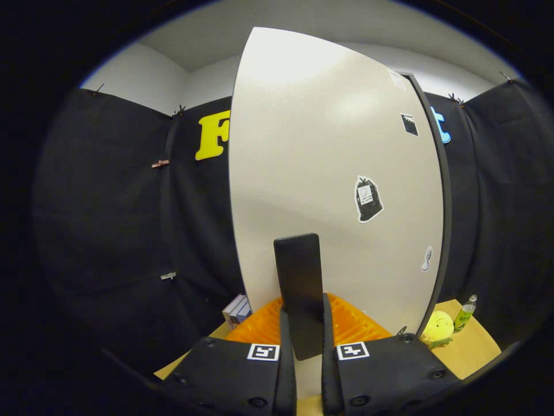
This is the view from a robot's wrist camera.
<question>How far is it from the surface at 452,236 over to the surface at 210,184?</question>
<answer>1262 mm.</answer>
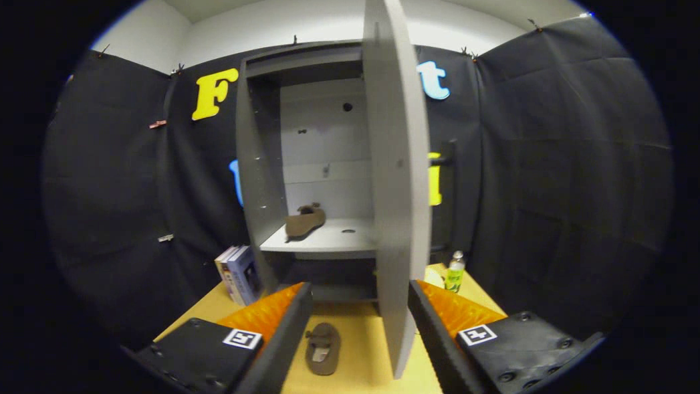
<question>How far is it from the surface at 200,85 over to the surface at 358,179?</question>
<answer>1036 mm.</answer>
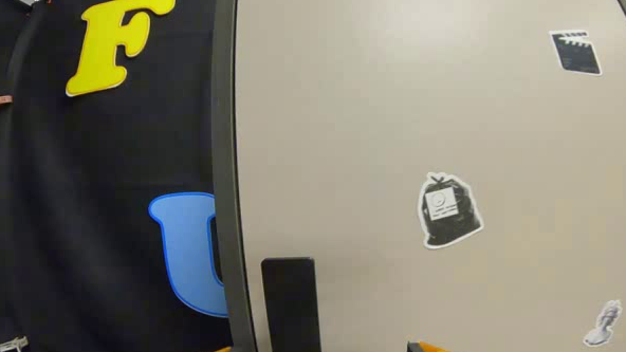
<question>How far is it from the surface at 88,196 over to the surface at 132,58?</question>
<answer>379 mm.</answer>
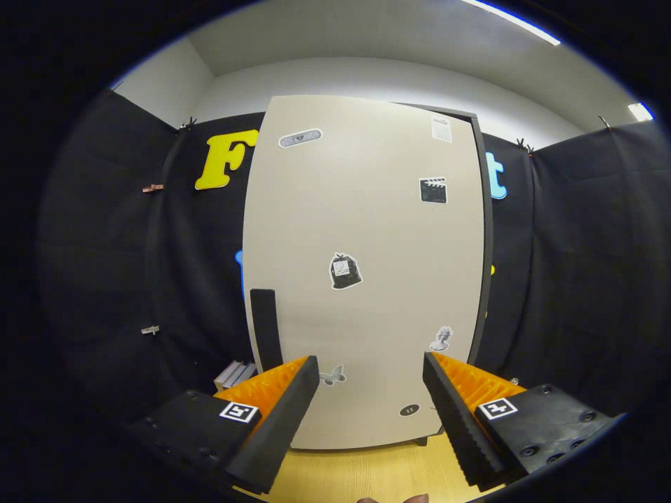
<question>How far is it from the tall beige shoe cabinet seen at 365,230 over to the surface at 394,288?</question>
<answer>101 mm.</answer>
